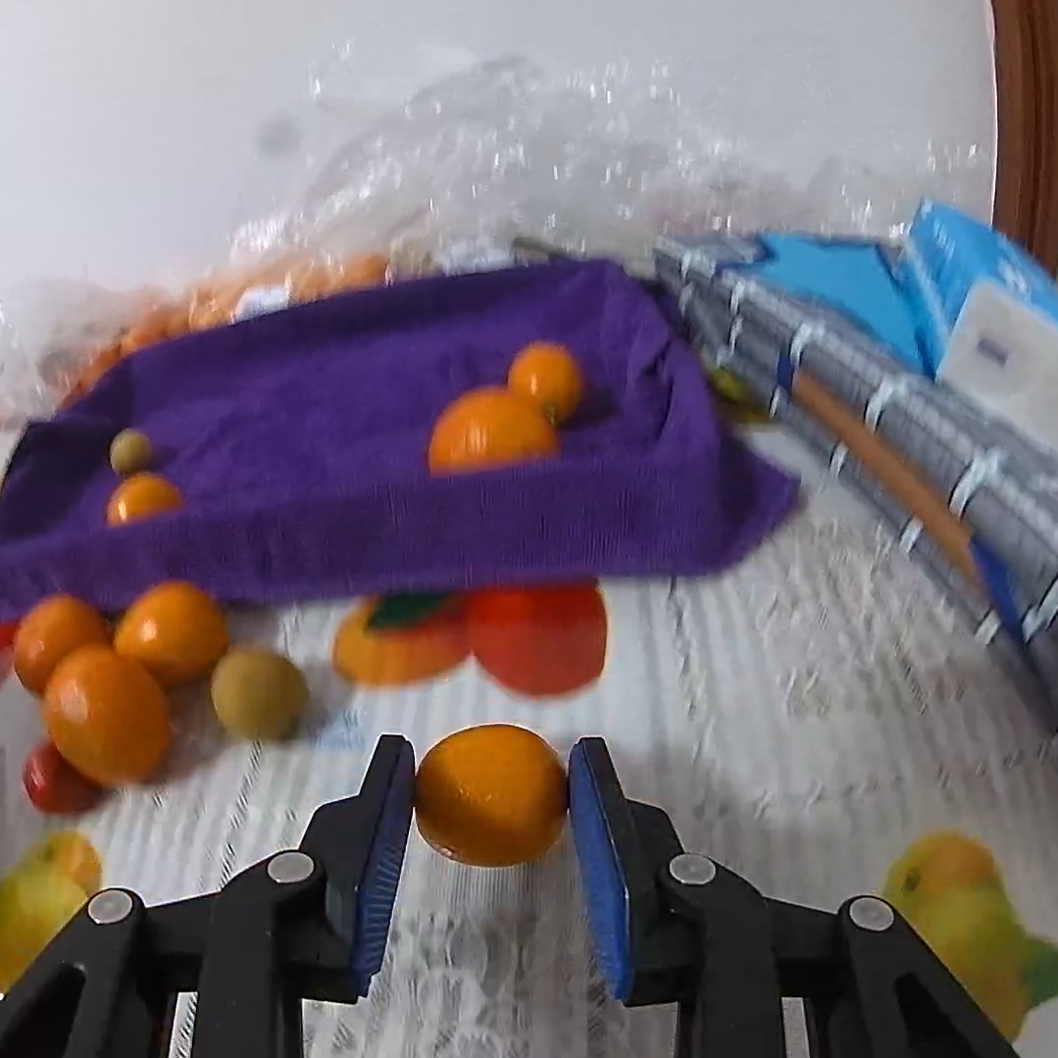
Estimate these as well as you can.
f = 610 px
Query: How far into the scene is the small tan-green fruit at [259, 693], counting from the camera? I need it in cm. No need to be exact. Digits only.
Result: 15
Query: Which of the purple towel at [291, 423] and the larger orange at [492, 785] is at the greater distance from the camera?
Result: purple towel
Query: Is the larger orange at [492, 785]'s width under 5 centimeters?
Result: Yes.
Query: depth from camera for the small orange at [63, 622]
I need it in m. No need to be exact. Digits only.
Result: 0.17
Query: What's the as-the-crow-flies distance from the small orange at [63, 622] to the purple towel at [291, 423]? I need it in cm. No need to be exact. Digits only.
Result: 15
